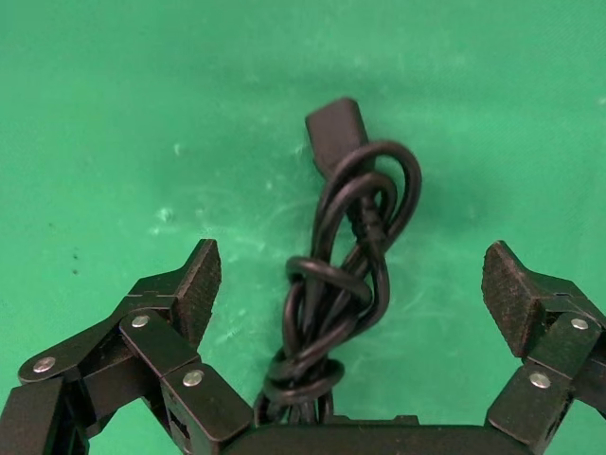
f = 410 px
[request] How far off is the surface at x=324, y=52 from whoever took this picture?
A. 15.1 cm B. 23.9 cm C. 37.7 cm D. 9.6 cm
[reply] B
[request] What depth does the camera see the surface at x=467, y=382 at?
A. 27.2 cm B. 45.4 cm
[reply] A
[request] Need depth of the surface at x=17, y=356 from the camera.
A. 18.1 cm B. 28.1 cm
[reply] B
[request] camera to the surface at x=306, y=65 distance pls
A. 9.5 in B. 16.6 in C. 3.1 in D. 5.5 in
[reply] A
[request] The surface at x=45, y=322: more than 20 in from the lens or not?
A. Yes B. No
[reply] B
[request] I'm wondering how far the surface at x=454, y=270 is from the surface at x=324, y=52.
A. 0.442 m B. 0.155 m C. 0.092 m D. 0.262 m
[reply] B
